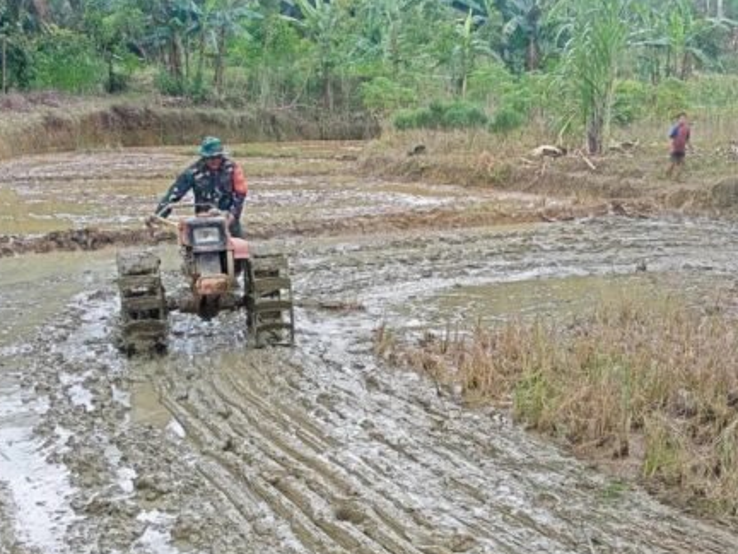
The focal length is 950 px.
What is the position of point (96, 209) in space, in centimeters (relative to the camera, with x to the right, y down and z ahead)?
(-448, -109, 1628)

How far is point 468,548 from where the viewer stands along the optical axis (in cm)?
418

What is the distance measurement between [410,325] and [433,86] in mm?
22000

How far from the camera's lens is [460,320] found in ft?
28.7

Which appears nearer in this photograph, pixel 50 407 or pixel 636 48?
pixel 50 407

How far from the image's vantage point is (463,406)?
243 inches

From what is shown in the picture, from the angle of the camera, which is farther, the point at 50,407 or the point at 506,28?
the point at 506,28

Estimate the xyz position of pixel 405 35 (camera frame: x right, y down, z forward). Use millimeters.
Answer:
(1268, -7983, 32404)

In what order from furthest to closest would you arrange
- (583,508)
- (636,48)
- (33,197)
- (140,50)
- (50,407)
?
(140,50)
(636,48)
(33,197)
(50,407)
(583,508)

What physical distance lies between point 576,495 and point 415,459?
0.98 m

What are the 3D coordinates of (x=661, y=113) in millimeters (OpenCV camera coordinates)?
(7367, -4086, 23852)

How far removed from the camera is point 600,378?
230 inches

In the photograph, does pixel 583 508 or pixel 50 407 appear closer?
pixel 583 508

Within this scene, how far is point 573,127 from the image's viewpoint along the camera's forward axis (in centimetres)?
1995

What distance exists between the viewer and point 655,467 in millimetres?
4834

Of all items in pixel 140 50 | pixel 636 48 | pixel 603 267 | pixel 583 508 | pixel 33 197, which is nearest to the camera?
pixel 583 508

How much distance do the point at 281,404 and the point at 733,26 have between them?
2356cm

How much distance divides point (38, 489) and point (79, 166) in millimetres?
18585

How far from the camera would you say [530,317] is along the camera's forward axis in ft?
28.6

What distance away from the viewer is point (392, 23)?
31460 millimetres

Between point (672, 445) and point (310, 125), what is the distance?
89.6 feet

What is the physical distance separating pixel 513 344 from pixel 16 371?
374 cm

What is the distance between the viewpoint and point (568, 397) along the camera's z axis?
18.7 ft
